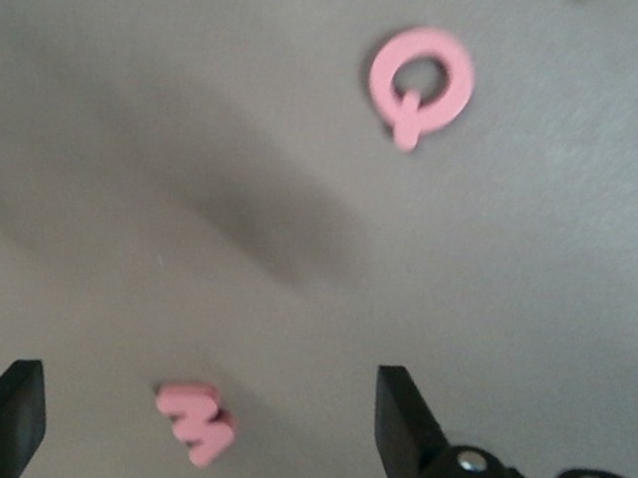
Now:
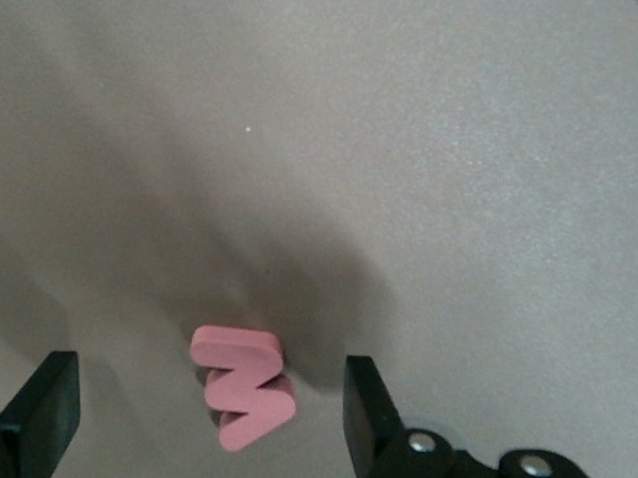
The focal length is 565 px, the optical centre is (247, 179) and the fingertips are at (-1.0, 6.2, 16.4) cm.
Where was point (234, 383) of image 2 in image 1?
[190, 424]
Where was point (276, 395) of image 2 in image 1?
[219, 428]
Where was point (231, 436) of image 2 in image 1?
[195, 458]
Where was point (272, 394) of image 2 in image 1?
[216, 427]
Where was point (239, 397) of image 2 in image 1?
[195, 432]
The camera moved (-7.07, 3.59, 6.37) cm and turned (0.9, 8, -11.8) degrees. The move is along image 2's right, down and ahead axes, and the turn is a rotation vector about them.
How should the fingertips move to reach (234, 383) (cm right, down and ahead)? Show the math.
In image 1: (190, 424)
Lens distortion: small
With the camera's turn undone = (190, 424) rotated by (-0.9, -8, 11.8) degrees = (56, 417)
Shift in x = 56 - 234 = -178 px
Pixels from centre = 56 - 247 = -191 px
Depth = (focal length · move right - pixels from centre · move ahead) / shift = (565 · (-7.07) - (-191) · 6.37) / (-178) = (-3994.55 - (-1216.67)) / (-178) = -2777.88 / (-178) = 15.6 cm
Right of the camera = (x - centre x) · depth / focal length = (234 - 247) · 15.6 / 565 = -0.4 cm
Down from the camera = (y - centre y) · depth / focal length = (383 - 179) · 15.6 / 565 = 5.6 cm
From the fingertips = (right, down, depth) - fingertips = (-0.4, 5.6, 15.6) - (-1.0, 6.2, 16.4) = (0.6, -0.6, -0.8) cm
If I closed now, would that point be between the fingertips? yes
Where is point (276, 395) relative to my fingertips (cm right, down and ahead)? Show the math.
In image 1: (219, 428)
Lens distortion: small
With the camera's turn undone = (219, 428) rotated by (-0.9, -8, 11.8) degrees = (86, 425)
Shift in x = 86 - 276 = -190 px
Pixels from centre = 86 - 247 = -161 px
Depth = (focal length · move right - pixels from centre · move ahead) / shift = (565 · (-7.07) - (-161) · 6.37) / (-190) = (-3994.55 - (-1025.57)) / (-190) = -2968.98 / (-190) = 15.6 cm
Right of the camera = (x - centre x) · depth / focal length = (276 - 247) · 15.6 / 565 = 0.8 cm
Down from the camera = (y - centre y) · depth / focal length = (395 - 179) · 15.6 / 565 = 6.0 cm
From the fingertips = (right, down, depth) - fingertips = (0.8, 6.0, 15.6) - (-1.0, 6.2, 16.4) = (1.8, -0.2, -0.8) cm
If I closed now, would that point be between the fingertips? yes
